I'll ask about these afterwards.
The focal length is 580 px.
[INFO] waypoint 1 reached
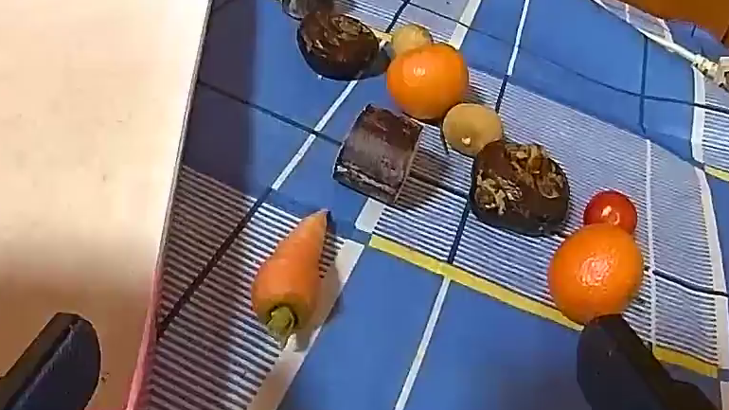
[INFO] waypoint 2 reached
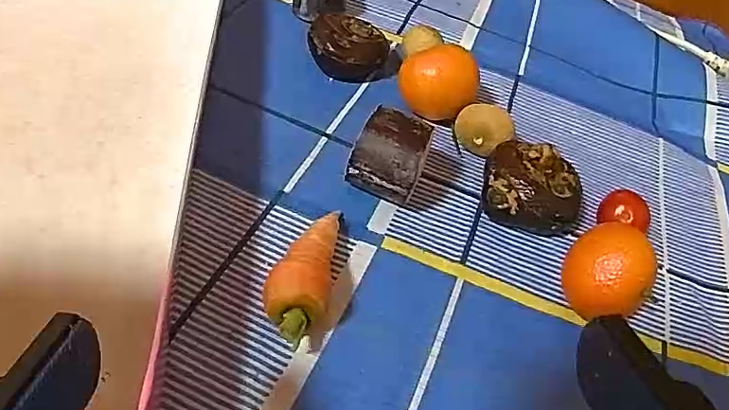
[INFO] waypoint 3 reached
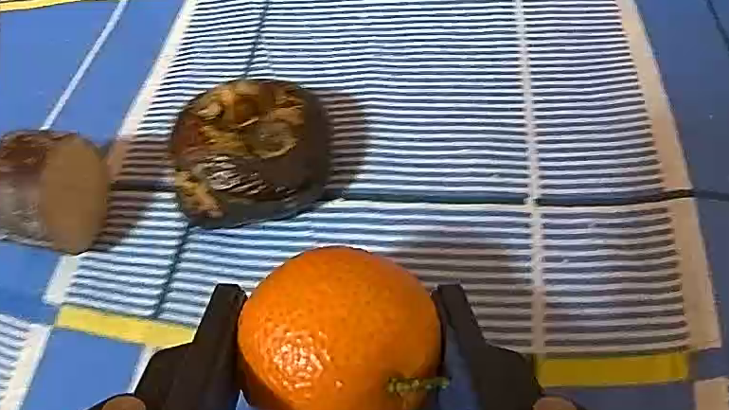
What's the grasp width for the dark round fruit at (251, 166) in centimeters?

4.4 cm

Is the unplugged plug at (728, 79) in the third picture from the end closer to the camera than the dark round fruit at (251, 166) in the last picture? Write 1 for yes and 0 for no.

0

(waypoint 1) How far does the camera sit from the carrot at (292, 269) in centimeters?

18.8 cm

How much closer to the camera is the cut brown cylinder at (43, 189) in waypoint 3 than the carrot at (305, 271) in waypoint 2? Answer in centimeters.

4.5 cm

